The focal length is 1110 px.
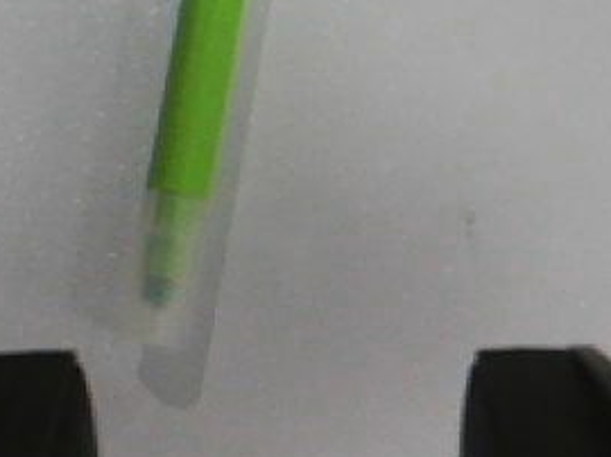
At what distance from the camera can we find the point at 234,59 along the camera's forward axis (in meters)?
0.275

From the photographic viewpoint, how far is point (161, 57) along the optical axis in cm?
28.2

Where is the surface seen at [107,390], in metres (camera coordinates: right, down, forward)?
(-0.047, 0.038, 0.268)

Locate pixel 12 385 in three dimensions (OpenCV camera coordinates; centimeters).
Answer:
(-2.7, 1.5, 10.4)

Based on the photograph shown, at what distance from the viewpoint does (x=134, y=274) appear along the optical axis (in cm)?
27.2

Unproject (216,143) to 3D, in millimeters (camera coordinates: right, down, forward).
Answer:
(-22, -21, 268)

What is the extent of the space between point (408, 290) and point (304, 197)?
34mm

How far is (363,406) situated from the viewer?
267 millimetres

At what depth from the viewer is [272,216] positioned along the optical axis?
275 millimetres

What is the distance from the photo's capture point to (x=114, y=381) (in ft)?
0.880

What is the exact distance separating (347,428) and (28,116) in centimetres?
11.0

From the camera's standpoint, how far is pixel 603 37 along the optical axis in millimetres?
282

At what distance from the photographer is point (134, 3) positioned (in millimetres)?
284

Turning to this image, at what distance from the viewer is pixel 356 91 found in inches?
11.01

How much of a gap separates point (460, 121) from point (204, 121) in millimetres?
64

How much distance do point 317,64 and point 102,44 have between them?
5.6 centimetres

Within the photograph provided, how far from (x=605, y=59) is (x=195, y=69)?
0.102m
